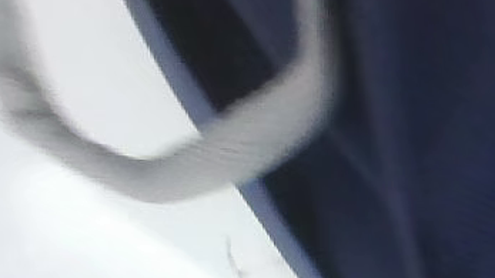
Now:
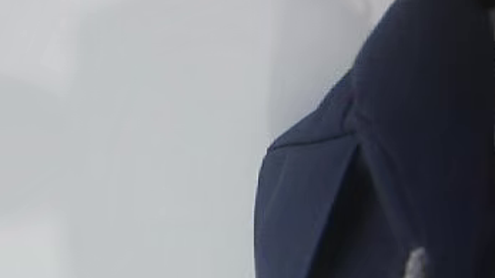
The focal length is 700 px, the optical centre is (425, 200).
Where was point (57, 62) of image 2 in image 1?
out of view
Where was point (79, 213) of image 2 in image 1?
out of view
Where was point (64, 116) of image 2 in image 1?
out of view
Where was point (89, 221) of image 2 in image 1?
out of view
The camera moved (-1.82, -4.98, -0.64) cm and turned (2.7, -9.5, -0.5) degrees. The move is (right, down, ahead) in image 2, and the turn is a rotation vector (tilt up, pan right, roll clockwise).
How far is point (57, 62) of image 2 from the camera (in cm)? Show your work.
In image 1: out of view, so can't triangulate
Depth by eye ≈ 38.1 cm
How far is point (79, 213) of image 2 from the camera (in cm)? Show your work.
In image 1: out of view, so can't triangulate
Depth by eye ≈ 37.6 cm
